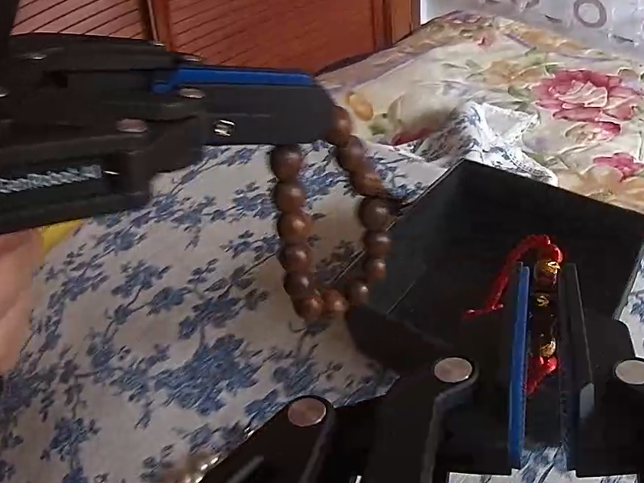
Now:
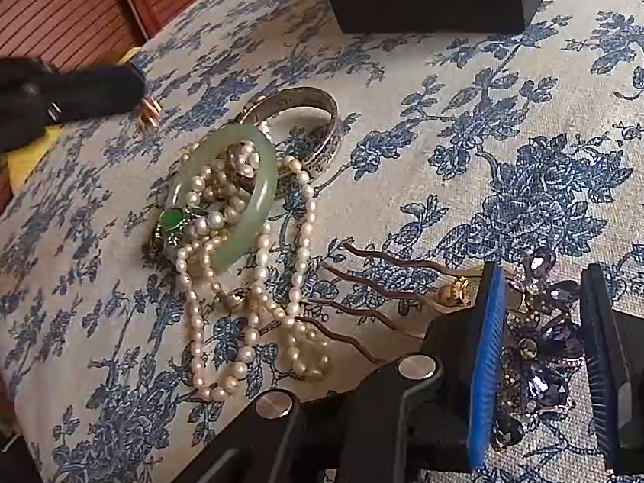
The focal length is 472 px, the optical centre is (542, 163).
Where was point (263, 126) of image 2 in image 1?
hidden
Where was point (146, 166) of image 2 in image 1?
[137, 423]
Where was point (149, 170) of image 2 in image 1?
[140, 433]
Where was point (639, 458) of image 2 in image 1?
on the gripper
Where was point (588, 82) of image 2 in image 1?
out of view
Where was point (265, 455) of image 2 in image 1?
on the gripper
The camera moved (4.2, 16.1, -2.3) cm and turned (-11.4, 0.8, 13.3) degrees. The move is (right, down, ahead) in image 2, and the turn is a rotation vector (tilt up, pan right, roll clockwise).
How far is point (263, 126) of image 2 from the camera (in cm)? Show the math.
Same point in image 1: hidden, so can't triangulate
Depth ~ 21.0 cm
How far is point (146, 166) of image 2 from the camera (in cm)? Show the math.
Same point in image 1: (137, 423)
Lens distortion: too large to triangulate
Depth ~ 20.9 cm
